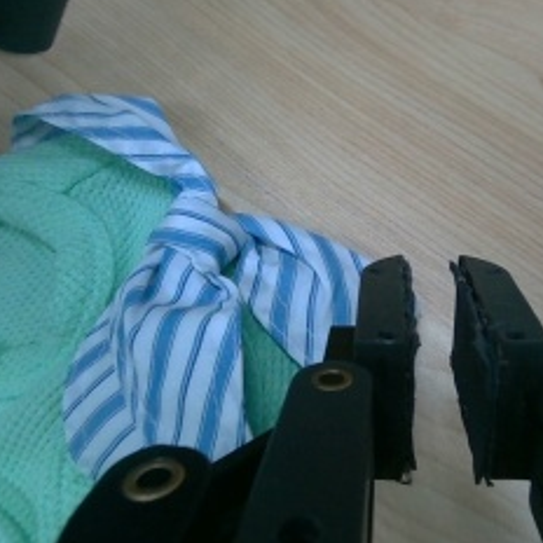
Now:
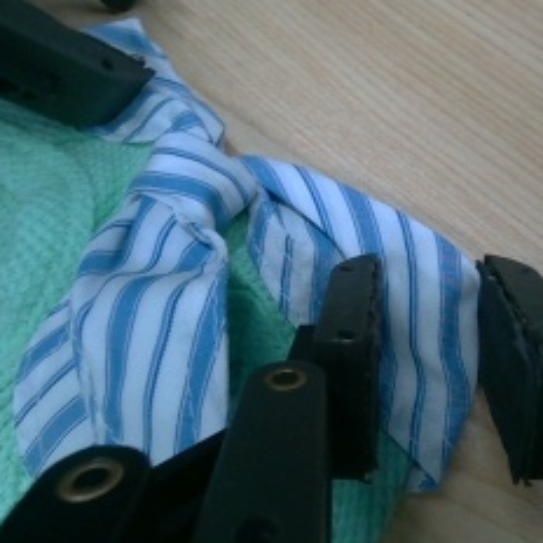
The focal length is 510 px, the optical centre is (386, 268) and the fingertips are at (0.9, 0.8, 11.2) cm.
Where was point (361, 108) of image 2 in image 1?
[315, 173]
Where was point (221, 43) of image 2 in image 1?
[208, 128]
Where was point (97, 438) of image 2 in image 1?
[135, 423]
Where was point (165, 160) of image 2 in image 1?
[179, 219]
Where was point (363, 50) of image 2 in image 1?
[317, 129]
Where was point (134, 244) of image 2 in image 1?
[162, 283]
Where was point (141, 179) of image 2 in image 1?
[160, 232]
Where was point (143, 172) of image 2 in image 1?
[162, 227]
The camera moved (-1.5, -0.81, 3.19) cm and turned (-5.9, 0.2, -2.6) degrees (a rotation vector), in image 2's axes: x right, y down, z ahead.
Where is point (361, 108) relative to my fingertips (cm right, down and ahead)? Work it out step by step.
Same point in image 1: (315, 173)
Lens distortion: small
Corrected for the turn = (315, 173) rotated by (5.9, -0.2, 2.6) degrees = (317, 114)
Shift in x = 317 - 361 = -44 px
Pixels from centre = 317 - 386 = -69 px
Depth = (focal length * move right - pixels from centre * move ahead) / shift = (510 * (-1.5) - (-69) * 3.19) / (-44) = (-765 - (-220.11)) / (-44) = -544.89 / (-44) = 12.4 cm
Right of the camera = (x - centre x) * depth / focal length = (361 - 386) * 12.4 / 510 = -0.6 cm
Down from the camera = (y - centre y) * depth / focal length = (108 - 268) * 12.4 / 510 = -3.9 cm
Offset = (right, down, depth) - fingertips = (-0.6, -3.9, 12.4) - (0.9, 0.8, 11.2) = (-1.5, -4.7, 1.2) cm
Is that point where the fingertips would close? no
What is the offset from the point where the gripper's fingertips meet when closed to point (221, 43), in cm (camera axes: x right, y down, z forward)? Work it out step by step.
Same point in image 1: (208, 128)
Lens distortion: small
Corrected for the turn = (208, 128) rotated by (5.9, -0.2, 2.6) degrees = (208, 61)
Shift in y = 61 - 43 = 18 px
Pixels from centre = 61 - 268 = -207 px
Depth = (focal length * move down - pixels from centre * move ahead) / shift = (510 * (-0.81) - (-207) * 3.19) / 18 = (-413.1 - (-660.33)) / 18 = 247.23 / 18 = 13.7 cm
Right of the camera = (x - centre x) * depth / focal length = (221 - 386) * 13.7 / 510 = -4.4 cm
Down from the camera = (y - centre y) * depth / focal length = (43 - 268) * 13.7 / 510 = -6.0 cm
Offset = (right, down, depth) - fingertips = (-4.4, -6.0, 13.7) - (0.9, 0.8, 11.2) = (-5.3, -6.8, 2.5) cm
Is that point where the fingertips would close? no
